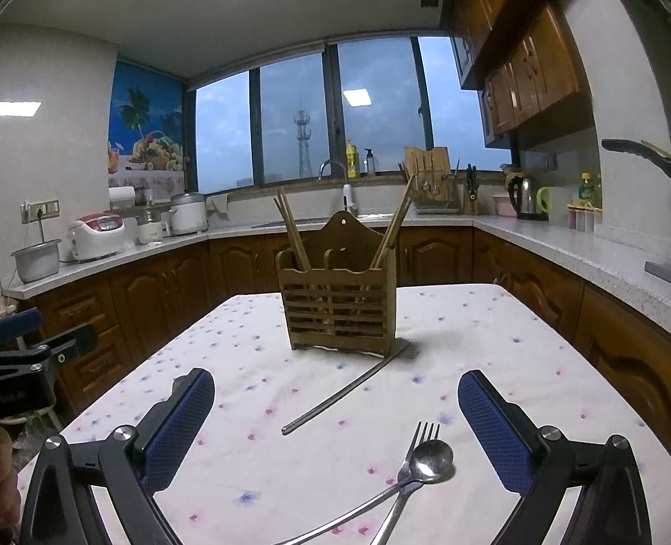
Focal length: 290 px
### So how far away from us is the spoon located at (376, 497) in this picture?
6.6 inches

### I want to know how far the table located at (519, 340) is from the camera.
14.3 inches

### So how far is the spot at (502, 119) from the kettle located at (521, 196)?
17.7 inches

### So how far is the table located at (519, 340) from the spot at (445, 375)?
5.8 inches

